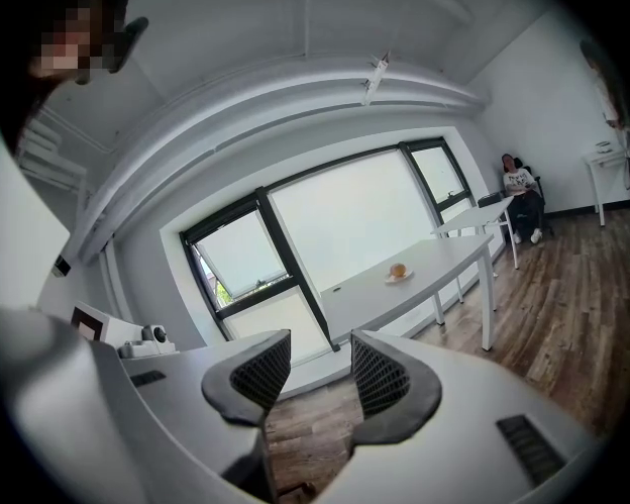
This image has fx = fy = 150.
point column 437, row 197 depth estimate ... 4.7 feet
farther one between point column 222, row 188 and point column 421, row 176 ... point column 421, row 176
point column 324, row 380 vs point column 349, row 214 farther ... point column 349, row 214
